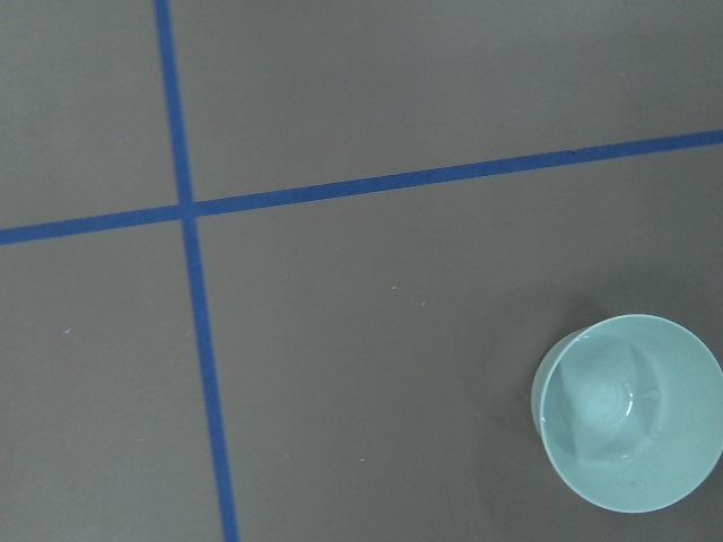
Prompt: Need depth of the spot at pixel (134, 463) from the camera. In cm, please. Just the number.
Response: 34.6

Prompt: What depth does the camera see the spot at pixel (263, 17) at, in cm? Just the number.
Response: 35.6

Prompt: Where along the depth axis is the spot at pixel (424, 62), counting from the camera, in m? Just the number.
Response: 0.362

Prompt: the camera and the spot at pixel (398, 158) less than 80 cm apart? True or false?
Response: true

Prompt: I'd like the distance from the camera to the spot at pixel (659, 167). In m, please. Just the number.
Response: 0.371

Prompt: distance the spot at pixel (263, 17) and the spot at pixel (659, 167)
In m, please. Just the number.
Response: 0.295

